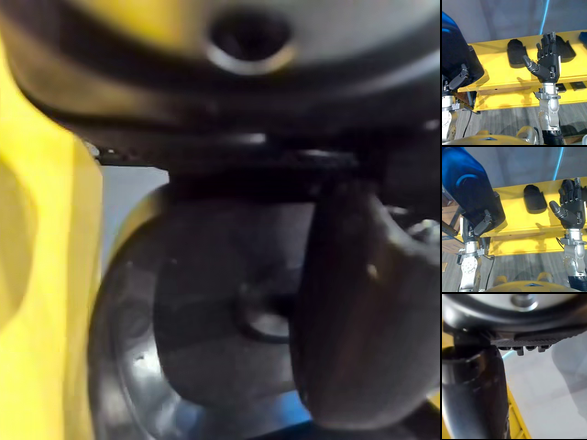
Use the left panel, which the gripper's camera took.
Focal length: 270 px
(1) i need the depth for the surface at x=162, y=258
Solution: Close to 7.8 centimeters.
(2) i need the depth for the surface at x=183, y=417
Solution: Close to 10.0 centimeters.
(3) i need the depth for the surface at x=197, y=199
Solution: Close to 7.1 centimeters.
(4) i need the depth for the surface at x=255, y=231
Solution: Close to 7.4 centimeters.
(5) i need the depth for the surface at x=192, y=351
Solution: Close to 9.2 centimeters.
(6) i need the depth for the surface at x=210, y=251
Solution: Close to 7.8 centimeters.
